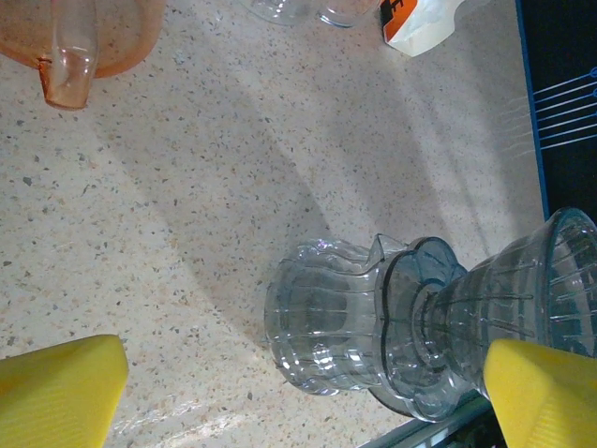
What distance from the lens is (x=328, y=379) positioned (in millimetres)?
217

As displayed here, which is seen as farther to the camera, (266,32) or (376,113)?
(376,113)

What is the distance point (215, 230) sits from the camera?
0.23m

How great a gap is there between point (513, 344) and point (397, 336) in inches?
4.00

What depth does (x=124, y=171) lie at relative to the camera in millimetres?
204

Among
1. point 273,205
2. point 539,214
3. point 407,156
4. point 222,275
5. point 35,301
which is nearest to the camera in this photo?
point 35,301

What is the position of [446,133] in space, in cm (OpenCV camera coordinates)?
(18.2, -11.1, 44.5)

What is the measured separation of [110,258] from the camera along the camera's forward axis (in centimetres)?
19.4

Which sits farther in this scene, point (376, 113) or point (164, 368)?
point (376, 113)

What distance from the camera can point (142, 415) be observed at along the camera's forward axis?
0.635 feet

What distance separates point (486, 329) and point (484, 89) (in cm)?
50.3

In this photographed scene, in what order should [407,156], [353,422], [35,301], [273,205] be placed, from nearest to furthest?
[35,301] < [273,205] < [353,422] < [407,156]

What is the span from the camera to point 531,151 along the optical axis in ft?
2.08

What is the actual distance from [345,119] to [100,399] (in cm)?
29.3

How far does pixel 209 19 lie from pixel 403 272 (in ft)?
0.70

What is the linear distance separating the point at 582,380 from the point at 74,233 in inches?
8.10

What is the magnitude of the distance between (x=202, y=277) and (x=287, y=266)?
5.6cm

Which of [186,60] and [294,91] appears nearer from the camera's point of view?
[186,60]

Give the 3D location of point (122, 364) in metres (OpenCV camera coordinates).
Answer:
(-0.045, 0.036, 0.093)

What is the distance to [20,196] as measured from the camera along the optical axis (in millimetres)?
173

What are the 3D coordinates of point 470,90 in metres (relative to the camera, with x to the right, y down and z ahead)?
(0.241, -0.187, 0.505)

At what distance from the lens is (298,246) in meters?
0.27

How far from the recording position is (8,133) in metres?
0.17
